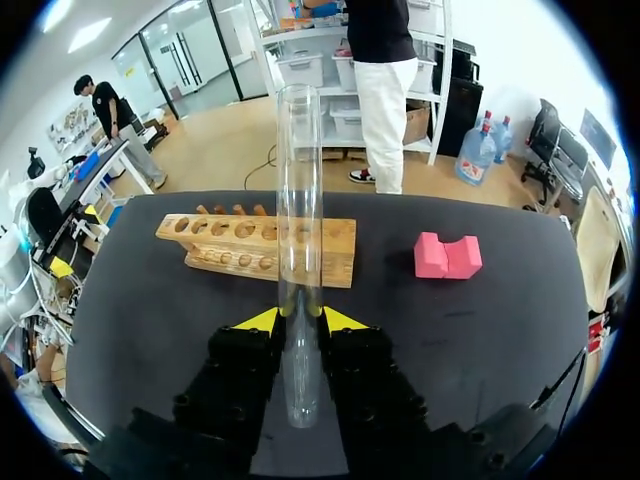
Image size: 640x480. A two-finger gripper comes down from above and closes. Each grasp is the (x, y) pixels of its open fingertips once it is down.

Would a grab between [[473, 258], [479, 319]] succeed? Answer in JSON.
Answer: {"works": false, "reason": "finger_hits_object"}

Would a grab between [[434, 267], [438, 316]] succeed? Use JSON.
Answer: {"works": false, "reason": "finger_hits_object"}

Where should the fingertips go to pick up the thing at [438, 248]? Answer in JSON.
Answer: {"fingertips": [[441, 240], [446, 284]]}

